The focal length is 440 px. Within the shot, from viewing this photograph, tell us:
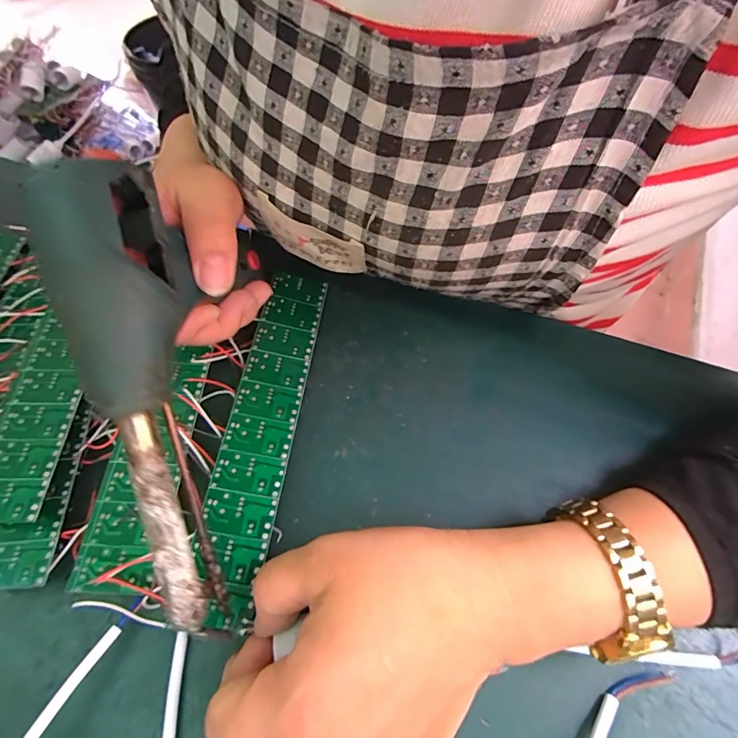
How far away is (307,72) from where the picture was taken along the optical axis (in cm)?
16.9

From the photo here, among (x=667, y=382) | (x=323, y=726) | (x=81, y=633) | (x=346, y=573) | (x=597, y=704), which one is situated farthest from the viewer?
(x=667, y=382)

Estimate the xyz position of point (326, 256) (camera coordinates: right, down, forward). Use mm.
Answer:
(-22, -59, 228)

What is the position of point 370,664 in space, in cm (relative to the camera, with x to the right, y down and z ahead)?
(0.0, 9.4, 13.9)

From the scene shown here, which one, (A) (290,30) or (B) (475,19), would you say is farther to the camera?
(A) (290,30)

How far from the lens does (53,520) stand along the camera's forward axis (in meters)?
0.22

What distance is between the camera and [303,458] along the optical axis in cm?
24.0

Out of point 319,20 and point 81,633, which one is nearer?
point 319,20

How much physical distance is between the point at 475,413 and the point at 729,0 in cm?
18.5

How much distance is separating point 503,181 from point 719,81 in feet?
0.20

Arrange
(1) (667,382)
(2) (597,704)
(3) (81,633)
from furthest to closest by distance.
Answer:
(1) (667,382)
(3) (81,633)
(2) (597,704)

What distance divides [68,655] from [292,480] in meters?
0.12

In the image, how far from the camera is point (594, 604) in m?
0.15

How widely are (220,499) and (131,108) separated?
6.199ft

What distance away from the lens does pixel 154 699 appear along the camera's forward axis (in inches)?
7.47

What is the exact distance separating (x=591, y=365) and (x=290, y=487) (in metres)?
0.20

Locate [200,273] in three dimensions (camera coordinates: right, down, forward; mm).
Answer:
(-74, -42, 191)

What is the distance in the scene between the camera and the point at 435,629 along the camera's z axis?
146 mm

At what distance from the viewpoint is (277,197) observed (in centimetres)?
20.9

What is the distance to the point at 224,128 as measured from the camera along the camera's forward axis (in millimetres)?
201

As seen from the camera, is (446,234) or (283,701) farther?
(446,234)

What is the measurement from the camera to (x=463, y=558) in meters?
0.16

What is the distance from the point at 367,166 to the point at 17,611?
0.855 ft
